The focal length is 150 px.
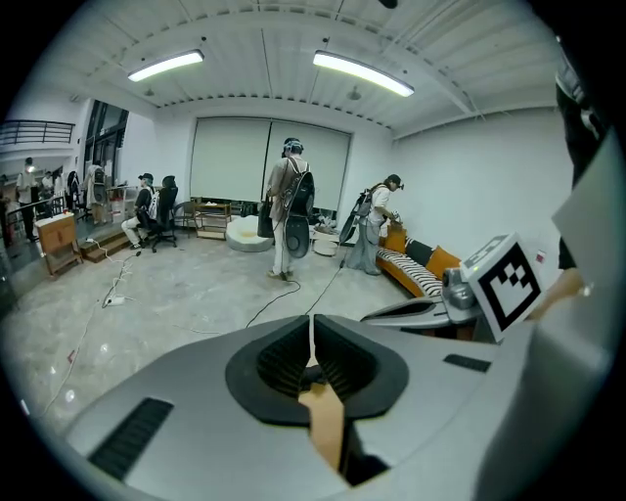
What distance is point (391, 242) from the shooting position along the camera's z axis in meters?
2.387

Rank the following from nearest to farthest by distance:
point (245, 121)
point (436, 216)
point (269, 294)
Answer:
point (269, 294), point (436, 216), point (245, 121)

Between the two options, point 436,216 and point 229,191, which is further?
point 229,191

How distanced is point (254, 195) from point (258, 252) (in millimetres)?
1403

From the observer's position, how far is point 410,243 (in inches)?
91.23

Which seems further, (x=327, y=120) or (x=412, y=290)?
(x=327, y=120)

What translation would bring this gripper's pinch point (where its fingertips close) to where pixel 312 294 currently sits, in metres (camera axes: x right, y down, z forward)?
(0.006, 0.475, 1.468)

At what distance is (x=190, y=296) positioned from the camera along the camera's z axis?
3.770ft

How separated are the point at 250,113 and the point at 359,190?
9.210ft

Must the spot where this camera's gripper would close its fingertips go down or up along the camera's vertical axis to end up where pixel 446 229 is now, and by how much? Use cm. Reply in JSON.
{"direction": "up", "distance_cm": 29.7}

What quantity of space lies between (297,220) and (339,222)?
6.475 feet

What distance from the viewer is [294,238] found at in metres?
1.507

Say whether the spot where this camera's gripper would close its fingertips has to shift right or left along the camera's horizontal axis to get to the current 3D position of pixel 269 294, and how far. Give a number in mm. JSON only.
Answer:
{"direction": "left", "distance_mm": 440}

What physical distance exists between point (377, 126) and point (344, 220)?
2275 millimetres

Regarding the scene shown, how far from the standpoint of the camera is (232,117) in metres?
2.288

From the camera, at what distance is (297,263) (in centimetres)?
220.4

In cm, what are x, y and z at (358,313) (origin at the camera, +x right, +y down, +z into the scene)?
(47.2, 67.6, 136.2)

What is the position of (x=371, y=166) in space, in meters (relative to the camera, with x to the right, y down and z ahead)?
(1.324, -1.755, 2.901)

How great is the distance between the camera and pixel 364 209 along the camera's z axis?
79.62 inches

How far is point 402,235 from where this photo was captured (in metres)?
2.415

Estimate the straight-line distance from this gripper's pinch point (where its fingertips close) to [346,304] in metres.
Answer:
1.525

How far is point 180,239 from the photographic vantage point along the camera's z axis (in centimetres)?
224.8

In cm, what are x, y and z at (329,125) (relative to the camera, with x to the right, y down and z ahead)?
(37.2, -250.0, 255.1)

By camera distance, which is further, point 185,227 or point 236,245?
point 185,227

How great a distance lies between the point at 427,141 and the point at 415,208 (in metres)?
1.285

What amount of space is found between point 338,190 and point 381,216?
1.574 meters

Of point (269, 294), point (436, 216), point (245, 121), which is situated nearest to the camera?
point (269, 294)
